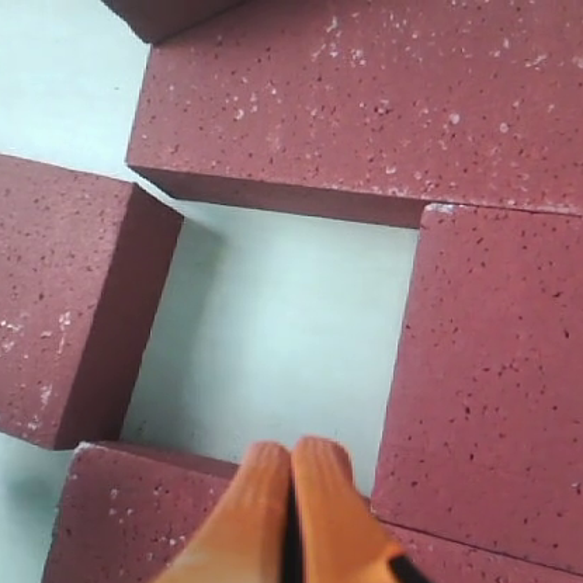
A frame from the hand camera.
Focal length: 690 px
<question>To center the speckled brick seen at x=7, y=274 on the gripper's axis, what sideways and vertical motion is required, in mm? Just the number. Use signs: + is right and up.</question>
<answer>(-127, -24)</answer>
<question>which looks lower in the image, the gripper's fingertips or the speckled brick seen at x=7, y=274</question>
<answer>The gripper's fingertips</answer>
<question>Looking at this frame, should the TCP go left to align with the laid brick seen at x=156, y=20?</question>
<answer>Yes</answer>
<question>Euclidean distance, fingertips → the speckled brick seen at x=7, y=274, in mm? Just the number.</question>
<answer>236</answer>
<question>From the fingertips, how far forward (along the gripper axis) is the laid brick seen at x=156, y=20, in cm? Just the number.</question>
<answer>22.5</answer>
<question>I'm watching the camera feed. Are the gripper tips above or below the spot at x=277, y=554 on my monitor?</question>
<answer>Above</answer>
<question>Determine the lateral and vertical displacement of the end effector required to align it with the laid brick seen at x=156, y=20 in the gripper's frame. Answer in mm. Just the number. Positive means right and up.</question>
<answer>(-58, 83)</answer>
